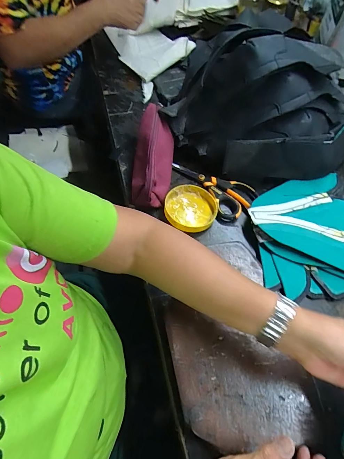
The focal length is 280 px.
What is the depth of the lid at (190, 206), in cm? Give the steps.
Edges: (163, 209), (218, 209)
Actual size ≈ 9.9 cm
Size in pixels = 218 − 163 = 55 px
Depth = focal length × actual size ÷ size in pixels = 280 × 9.9 ÷ 55 = 50.4 cm
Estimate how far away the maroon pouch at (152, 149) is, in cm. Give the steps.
Edges: (154, 103), (144, 209)
Actual size ≈ 20.5 cm
Size in pixels = √((154 − 144)² + (209 − 103)²) = 106 px
Depth = focal length × actual size ÷ size in pixels = 280 × 20.5 ÷ 106 = 54.2 cm
